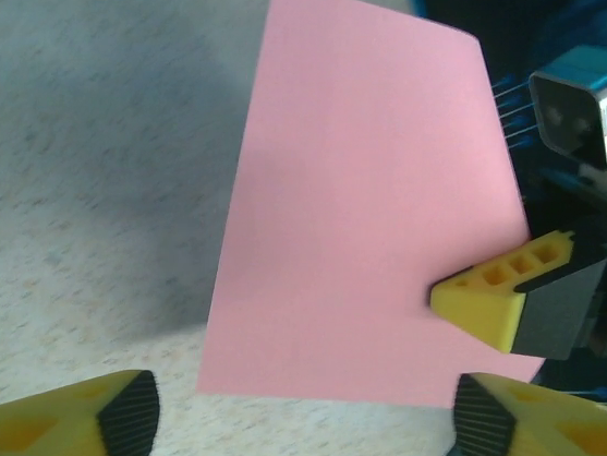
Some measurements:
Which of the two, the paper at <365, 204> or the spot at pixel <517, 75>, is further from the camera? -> The spot at pixel <517, 75>.
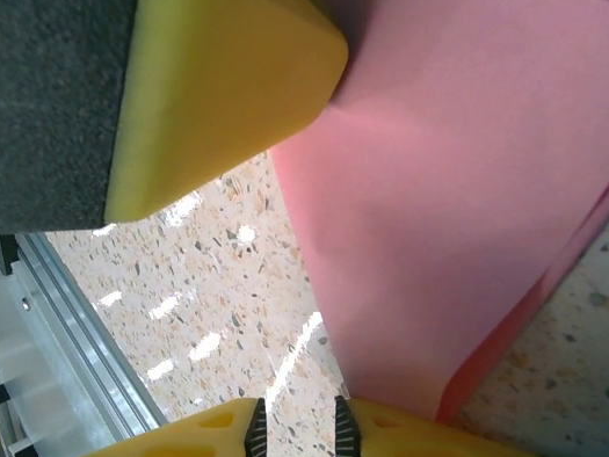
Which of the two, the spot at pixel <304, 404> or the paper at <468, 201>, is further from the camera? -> The spot at pixel <304, 404>.
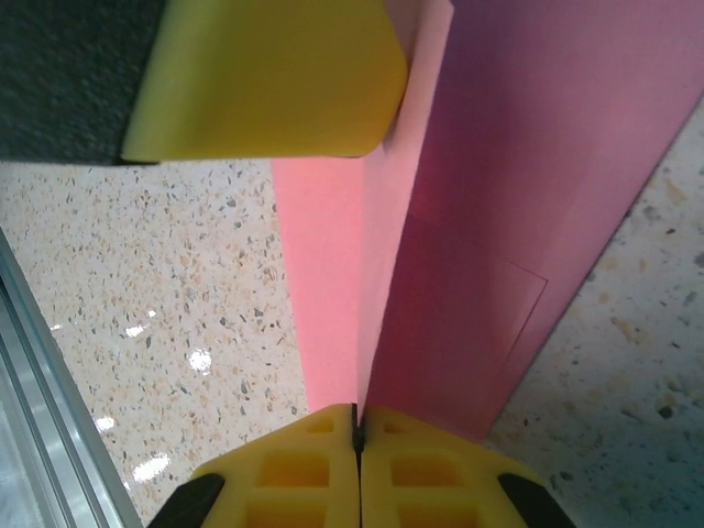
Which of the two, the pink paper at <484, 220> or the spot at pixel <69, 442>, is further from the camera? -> The spot at pixel <69, 442>.
